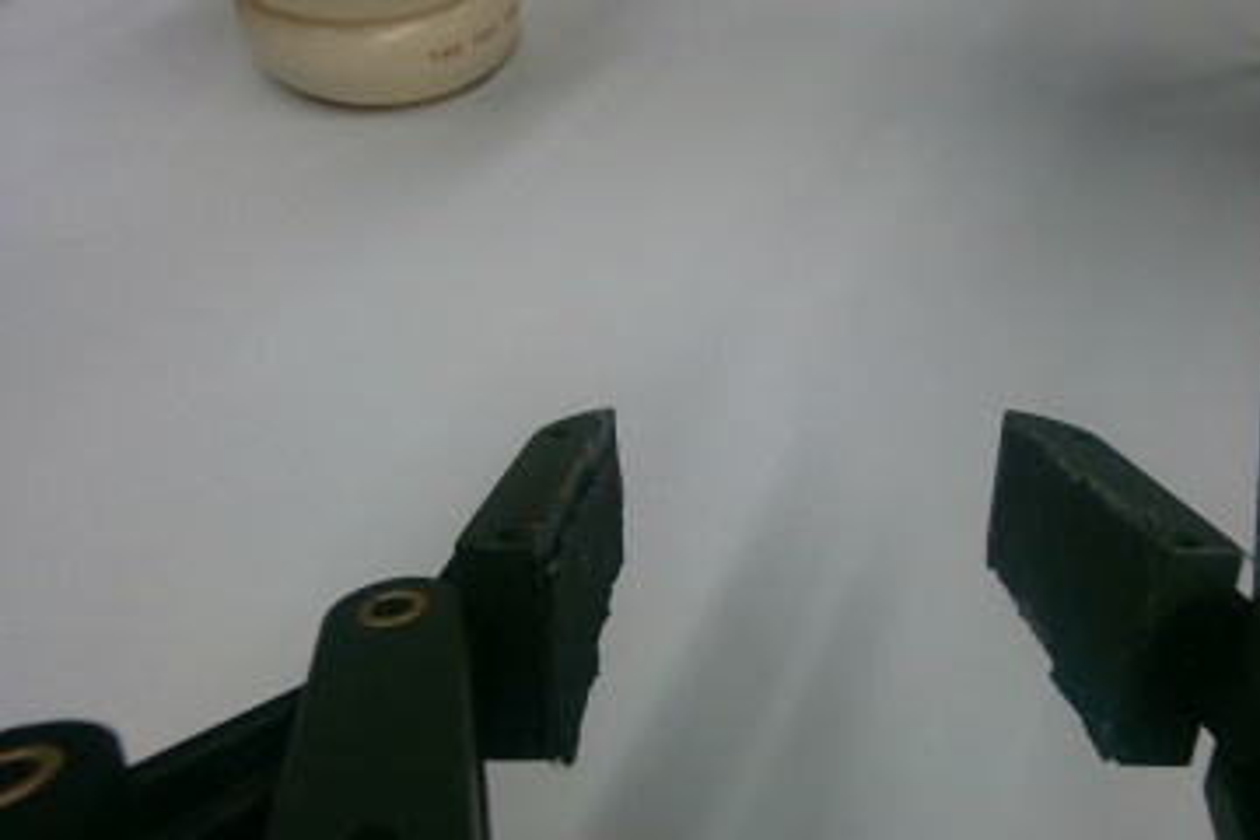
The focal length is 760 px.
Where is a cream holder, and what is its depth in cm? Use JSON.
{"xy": [351, 50], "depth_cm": 26.4}
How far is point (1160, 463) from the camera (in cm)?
22.1
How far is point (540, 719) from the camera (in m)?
0.07
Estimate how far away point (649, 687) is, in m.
0.17
